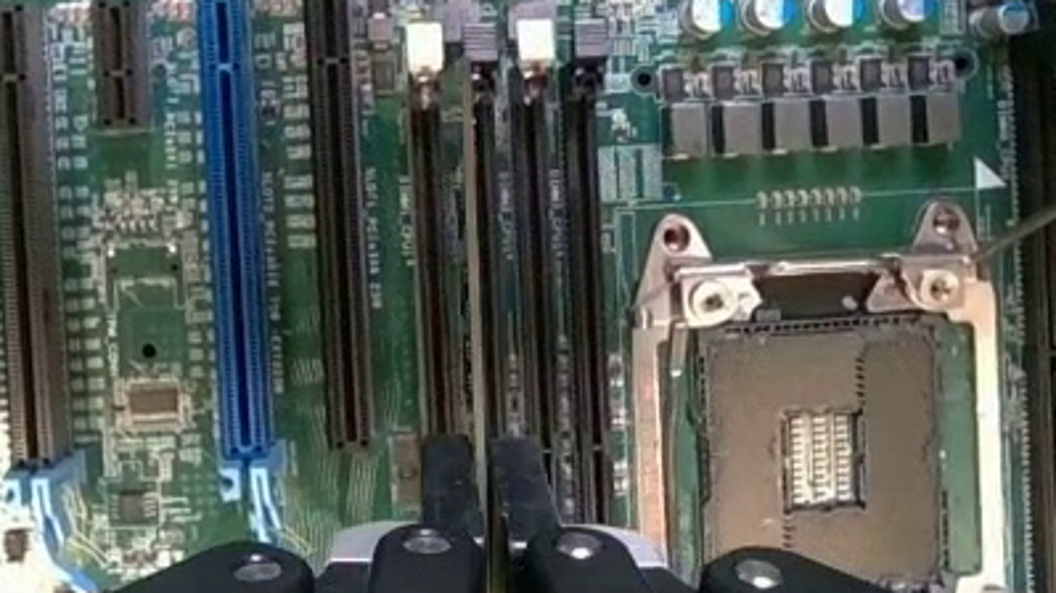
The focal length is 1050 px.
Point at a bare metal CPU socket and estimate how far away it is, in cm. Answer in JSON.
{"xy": [819, 406], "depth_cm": 21.4}
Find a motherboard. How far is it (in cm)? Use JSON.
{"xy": [178, 154], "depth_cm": 21.2}
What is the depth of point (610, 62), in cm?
21.3
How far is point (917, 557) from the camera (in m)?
0.215
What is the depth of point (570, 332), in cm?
21.1
